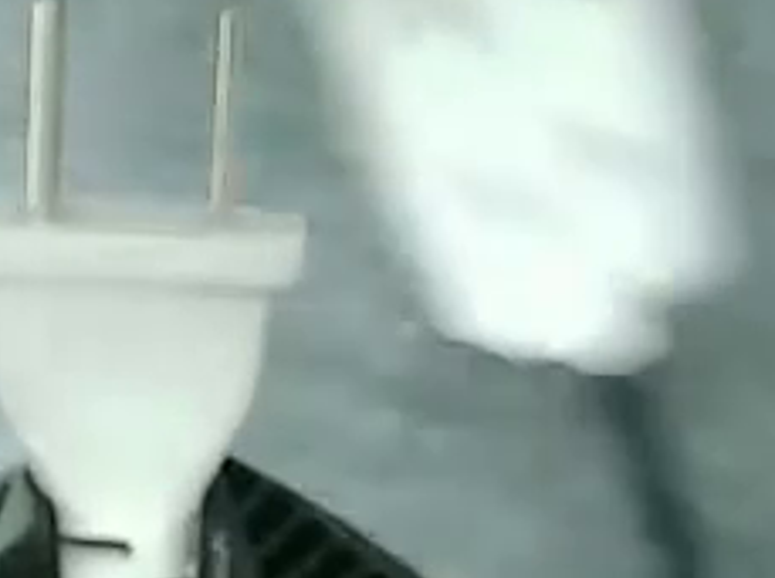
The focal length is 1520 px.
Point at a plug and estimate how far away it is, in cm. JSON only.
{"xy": [130, 319], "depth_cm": 11.4}
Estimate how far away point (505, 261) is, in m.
0.16
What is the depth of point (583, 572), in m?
0.20
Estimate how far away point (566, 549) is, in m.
0.20
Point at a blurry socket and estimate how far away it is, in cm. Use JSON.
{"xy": [516, 103], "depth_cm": 15.4}
